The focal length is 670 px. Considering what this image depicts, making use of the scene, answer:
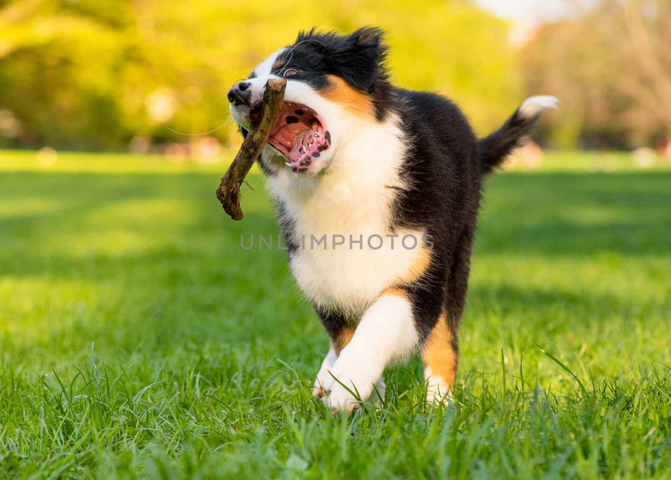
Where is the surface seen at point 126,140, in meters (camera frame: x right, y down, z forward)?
(-12.83, -6.11, 40.78)

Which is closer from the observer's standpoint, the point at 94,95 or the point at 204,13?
the point at 204,13

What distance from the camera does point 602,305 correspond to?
4.73m

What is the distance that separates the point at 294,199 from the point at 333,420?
0.97 meters

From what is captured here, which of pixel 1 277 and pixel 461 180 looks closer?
pixel 461 180

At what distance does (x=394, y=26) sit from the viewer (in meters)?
33.5

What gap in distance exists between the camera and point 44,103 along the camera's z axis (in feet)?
122

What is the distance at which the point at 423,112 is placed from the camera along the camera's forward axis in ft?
10.2

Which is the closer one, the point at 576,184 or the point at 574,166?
the point at 576,184

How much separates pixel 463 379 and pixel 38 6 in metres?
34.7

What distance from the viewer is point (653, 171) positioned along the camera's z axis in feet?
73.2

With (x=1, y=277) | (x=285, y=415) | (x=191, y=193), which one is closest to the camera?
(x=285, y=415)

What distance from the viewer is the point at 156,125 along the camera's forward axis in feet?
116

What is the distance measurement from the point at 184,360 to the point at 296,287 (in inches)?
29.5

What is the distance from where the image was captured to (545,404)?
2109 mm

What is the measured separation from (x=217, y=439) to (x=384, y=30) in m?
1.76

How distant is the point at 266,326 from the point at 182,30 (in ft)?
95.3

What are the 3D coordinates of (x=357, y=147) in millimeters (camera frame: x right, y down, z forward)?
(84, -355, 2547)

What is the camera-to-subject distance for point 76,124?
3834 centimetres

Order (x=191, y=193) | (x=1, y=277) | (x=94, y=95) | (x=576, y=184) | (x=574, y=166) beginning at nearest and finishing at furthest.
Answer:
(x=1, y=277)
(x=191, y=193)
(x=576, y=184)
(x=574, y=166)
(x=94, y=95)

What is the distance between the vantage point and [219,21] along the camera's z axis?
2919cm

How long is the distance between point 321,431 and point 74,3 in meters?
36.5

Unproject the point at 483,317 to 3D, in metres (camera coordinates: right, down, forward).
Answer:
(0.93, 0.49, 4.19)
